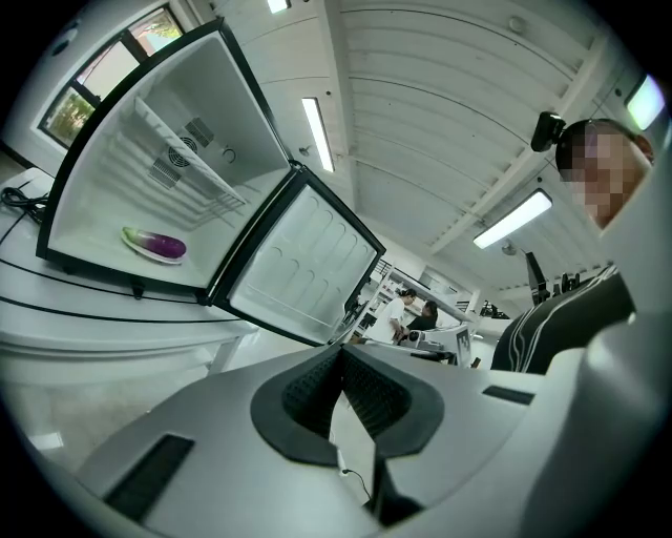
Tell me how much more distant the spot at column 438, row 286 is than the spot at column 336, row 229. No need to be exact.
The front-to-back separation from the spot at column 336, row 229 back to the spot at column 438, row 286 is 2.5 metres.
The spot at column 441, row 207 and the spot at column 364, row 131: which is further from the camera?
Between the spot at column 441, row 207 and the spot at column 364, row 131, the object deeper in the scene is the spot at column 441, row 207.
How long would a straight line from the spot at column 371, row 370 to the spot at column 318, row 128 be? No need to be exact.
The Euclidean distance from the spot at column 371, row 370 to the spot at column 318, row 128 measures 2.4 metres.
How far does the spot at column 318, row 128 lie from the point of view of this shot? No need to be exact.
The spot at column 318, row 128 has a depth from the camera of 1.6 metres.
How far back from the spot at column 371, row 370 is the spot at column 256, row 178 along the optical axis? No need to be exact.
The camera's distance to the spot at column 256, row 178 is greater than its distance to the spot at column 371, row 370 by 0.3 metres.
